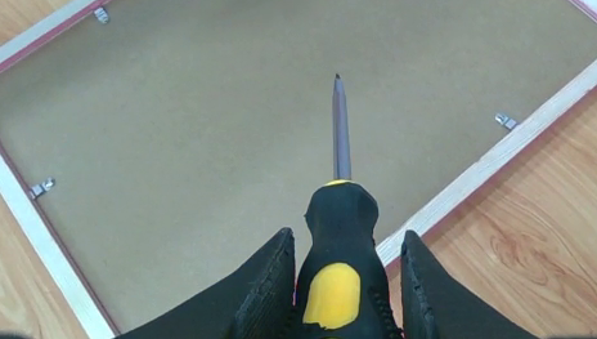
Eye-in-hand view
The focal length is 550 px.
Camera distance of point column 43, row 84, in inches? Approximately 18.2 in.
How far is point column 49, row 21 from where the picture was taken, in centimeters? It's about 47.5 cm away.
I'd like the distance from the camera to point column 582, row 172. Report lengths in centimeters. 37.0 cm, roughly.
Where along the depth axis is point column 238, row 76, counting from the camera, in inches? Roughly 17.1 in.
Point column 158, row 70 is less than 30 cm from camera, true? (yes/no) no
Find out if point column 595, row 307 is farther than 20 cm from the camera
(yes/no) yes
